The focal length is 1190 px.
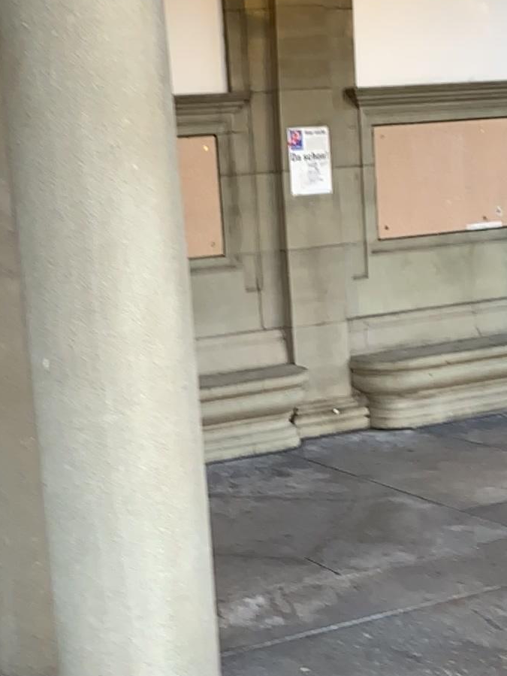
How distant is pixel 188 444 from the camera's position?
291cm

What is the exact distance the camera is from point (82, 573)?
2.80 meters

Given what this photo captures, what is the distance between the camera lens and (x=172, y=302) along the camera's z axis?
282 centimetres

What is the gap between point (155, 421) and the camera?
280cm

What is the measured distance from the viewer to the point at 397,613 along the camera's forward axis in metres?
4.51

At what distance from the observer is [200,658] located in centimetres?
294

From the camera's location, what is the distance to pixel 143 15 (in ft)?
8.91

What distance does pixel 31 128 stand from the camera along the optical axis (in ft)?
8.83

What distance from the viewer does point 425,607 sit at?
4.55 metres
